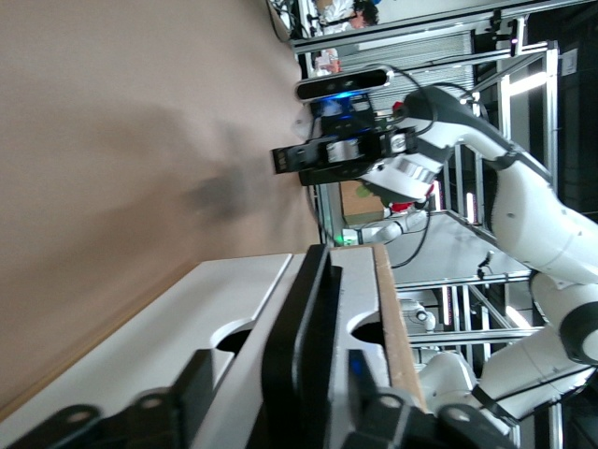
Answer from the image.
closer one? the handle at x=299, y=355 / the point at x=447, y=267 the handle at x=299, y=355
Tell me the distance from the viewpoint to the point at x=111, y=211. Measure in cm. 27.9 centimeters
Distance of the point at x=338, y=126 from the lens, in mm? 427 millimeters
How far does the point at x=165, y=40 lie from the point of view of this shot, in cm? 39.3 centimeters
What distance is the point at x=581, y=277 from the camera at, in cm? 55.6 centimeters
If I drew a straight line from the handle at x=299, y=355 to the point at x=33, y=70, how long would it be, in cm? 23.8 centimeters
